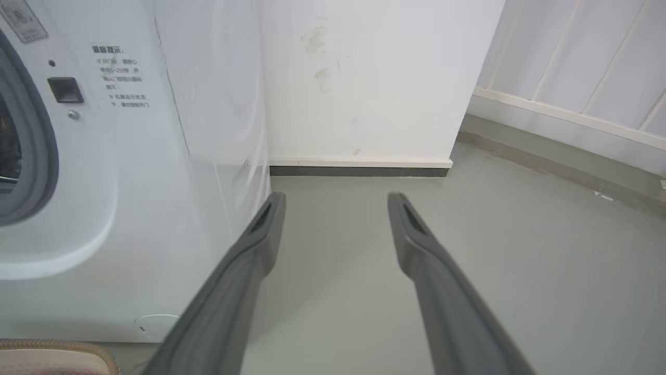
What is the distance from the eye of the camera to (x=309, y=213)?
831 mm

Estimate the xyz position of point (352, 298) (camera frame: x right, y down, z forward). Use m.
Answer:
(0.048, 0.266, 0.599)

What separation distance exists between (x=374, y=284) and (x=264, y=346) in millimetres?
282

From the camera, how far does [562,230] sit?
2.707 feet

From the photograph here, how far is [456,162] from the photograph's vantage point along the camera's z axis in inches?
45.42

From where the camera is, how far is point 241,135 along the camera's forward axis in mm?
456

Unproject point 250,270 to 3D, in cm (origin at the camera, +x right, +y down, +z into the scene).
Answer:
(-2.4, 2.6, 7.7)

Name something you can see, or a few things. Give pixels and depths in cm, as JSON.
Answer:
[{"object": "dark skirting", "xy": [359, 171], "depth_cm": 100.2}]

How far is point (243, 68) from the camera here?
0.467 meters

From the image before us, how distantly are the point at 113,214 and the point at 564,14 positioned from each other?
1613 mm

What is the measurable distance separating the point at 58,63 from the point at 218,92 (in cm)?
14.9

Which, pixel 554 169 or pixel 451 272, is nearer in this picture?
pixel 451 272

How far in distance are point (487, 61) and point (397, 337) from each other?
1.359m

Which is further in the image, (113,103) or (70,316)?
(70,316)

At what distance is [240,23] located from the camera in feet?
1.417

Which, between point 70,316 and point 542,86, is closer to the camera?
point 70,316

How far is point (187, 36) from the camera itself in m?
0.236

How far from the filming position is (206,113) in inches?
11.34
